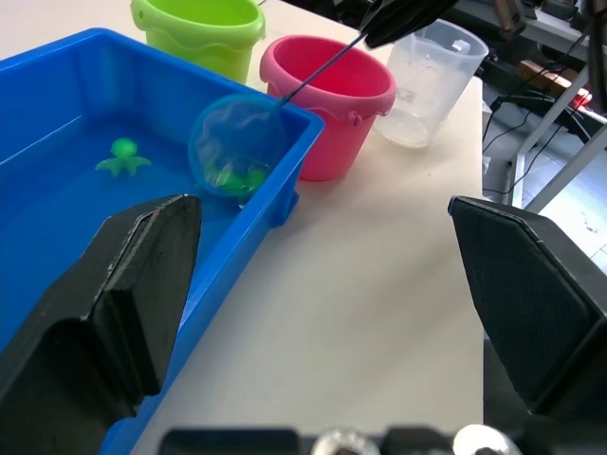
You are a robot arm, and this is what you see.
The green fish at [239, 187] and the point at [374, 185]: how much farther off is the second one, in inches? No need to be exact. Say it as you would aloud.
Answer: Four inches.
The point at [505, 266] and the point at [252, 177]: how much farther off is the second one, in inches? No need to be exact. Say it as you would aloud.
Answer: Eight inches.
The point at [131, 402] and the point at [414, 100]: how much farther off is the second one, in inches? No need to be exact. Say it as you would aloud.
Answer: Thirteen inches.
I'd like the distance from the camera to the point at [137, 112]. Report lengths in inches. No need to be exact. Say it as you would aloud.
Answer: Twelve inches.
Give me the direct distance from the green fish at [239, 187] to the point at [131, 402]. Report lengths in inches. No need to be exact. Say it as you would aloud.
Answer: Nine inches.
